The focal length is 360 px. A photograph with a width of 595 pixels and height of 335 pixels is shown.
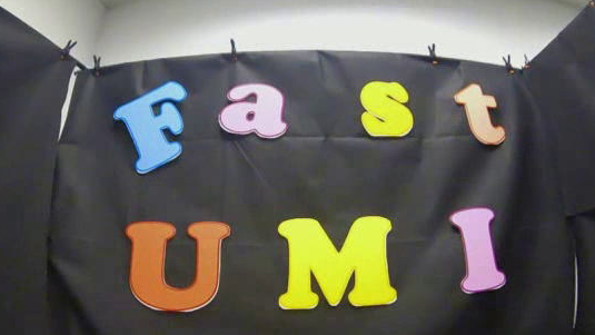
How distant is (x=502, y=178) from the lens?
1.00 metres

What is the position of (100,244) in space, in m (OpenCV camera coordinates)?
(-0.572, 0.244, 0.896)

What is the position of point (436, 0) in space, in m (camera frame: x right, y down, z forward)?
(0.847, -1.124, 1.751)

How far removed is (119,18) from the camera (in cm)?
190.3

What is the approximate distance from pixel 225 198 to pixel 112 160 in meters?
0.41

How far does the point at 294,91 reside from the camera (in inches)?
46.40

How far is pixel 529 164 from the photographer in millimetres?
1000

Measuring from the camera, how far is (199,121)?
1.12m

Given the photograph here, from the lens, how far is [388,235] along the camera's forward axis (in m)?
0.98

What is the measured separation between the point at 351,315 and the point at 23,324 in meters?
0.92

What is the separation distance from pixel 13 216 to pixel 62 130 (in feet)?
1.37

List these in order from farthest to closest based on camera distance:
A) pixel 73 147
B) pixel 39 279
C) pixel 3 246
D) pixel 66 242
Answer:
pixel 73 147, pixel 66 242, pixel 39 279, pixel 3 246

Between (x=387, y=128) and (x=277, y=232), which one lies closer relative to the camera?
(x=277, y=232)

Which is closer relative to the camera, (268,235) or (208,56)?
(268,235)

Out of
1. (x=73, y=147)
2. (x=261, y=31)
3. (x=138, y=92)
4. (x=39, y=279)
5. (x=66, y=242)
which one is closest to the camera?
(x=39, y=279)

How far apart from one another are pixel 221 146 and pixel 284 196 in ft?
0.87

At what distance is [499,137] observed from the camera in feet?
3.49

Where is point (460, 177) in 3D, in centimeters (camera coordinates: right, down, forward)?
(51.4, 1.8, 103.0)

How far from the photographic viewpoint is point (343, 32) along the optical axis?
5.471 feet

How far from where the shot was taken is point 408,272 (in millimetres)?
926

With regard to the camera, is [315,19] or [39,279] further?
[315,19]

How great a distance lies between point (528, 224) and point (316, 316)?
0.72 m

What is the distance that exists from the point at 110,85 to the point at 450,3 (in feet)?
6.05
